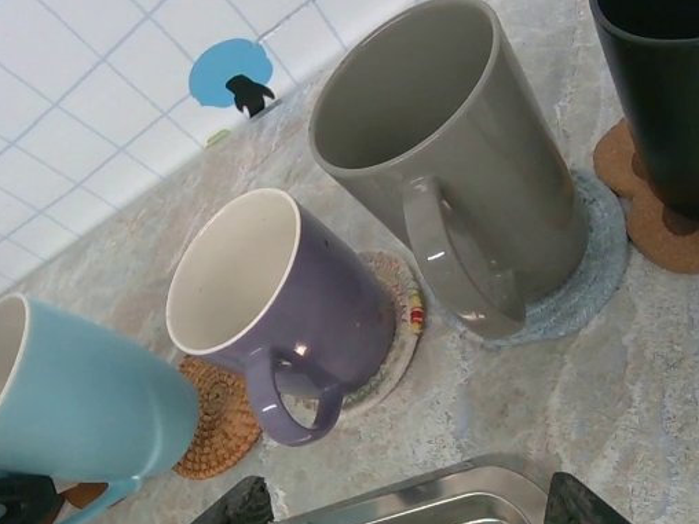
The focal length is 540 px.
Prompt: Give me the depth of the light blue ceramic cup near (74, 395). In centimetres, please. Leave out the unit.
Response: 24.3

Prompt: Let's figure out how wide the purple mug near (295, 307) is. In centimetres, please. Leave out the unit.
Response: 7.9

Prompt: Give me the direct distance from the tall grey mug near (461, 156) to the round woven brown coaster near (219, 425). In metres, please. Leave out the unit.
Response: 0.245

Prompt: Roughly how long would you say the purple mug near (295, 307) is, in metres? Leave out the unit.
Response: 0.117

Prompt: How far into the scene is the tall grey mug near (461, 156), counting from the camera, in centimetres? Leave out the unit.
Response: 17.5

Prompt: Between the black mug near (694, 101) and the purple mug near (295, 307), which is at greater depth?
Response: purple mug

